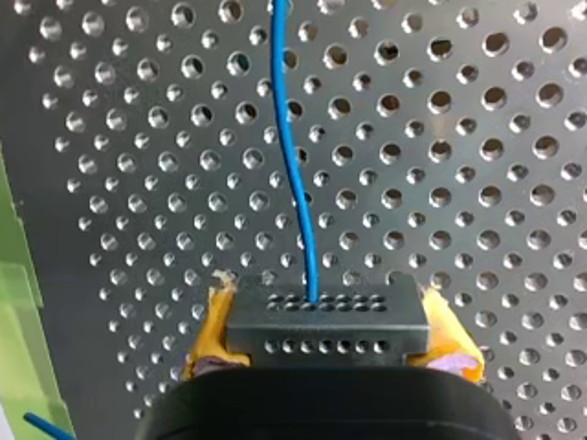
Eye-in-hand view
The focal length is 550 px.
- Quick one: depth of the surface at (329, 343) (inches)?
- 4.4 inches
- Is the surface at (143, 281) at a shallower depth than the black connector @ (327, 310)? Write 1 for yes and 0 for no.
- 0
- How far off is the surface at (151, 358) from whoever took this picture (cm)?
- 30.4 centimeters
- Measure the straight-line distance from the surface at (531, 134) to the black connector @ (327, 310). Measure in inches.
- 5.6 inches
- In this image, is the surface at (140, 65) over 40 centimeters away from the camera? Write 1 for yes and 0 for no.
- 0
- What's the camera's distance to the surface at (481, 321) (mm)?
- 254 millimeters
